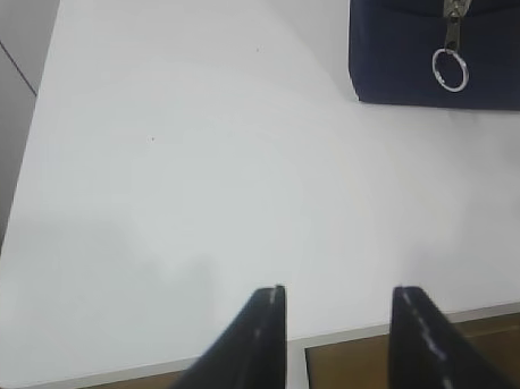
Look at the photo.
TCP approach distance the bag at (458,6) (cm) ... 26.9
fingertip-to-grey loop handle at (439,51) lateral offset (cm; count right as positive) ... 7.1
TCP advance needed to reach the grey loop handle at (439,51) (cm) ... 28.8
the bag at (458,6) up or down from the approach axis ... up
